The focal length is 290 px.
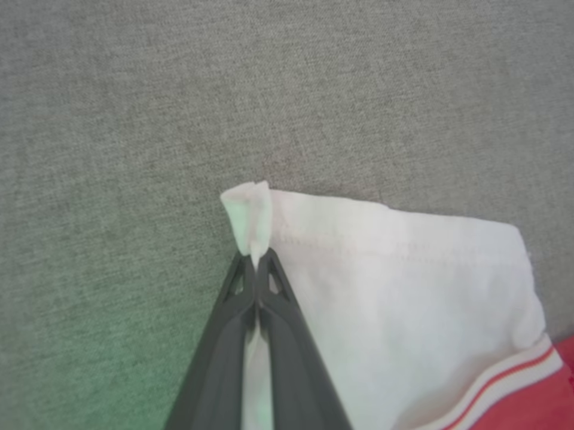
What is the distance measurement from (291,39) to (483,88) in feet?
0.33

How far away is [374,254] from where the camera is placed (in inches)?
4.77

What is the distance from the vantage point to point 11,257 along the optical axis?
99 millimetres

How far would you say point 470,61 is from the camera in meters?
0.15

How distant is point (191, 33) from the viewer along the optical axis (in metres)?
0.12

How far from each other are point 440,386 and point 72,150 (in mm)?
177

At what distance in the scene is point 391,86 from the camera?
138 mm

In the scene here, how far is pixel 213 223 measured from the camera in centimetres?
11.5

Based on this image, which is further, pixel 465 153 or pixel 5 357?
pixel 465 153

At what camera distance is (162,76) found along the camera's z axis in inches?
4.52

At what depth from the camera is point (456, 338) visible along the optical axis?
12.8 centimetres

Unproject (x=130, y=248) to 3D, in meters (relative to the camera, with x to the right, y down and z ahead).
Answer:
(-0.060, 0.013, 0.108)

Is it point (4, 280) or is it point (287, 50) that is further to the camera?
point (287, 50)

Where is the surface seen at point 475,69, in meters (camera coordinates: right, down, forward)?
(0.095, -0.074, 0.152)

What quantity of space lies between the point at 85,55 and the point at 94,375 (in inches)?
4.96

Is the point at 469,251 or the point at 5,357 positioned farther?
the point at 469,251

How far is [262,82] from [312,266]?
0.08 metres

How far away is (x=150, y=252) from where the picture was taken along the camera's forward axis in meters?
0.11

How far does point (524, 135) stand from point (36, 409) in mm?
247

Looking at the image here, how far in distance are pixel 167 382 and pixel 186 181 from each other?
0.255ft

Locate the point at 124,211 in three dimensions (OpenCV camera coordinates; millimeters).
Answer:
(-63, -1, 108)
